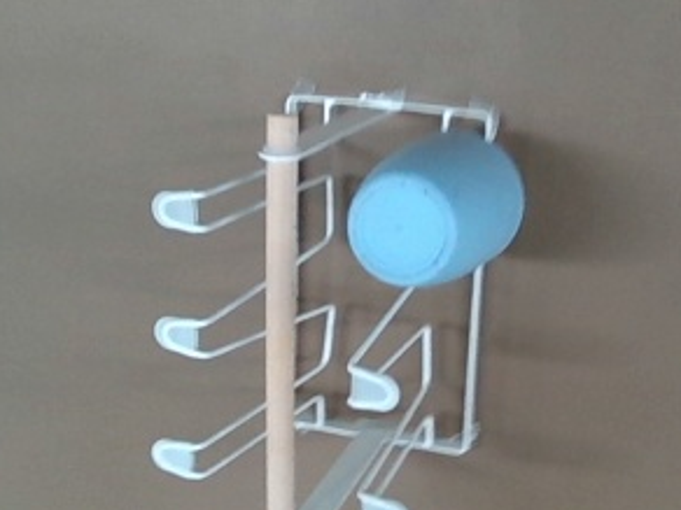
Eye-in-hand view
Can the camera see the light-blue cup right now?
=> yes
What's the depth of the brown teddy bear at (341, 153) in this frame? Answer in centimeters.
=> brown teddy bear not found
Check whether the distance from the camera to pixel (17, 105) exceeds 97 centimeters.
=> no
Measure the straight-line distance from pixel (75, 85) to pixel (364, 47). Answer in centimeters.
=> 21
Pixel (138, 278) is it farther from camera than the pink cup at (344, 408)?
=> can't see any pink cup
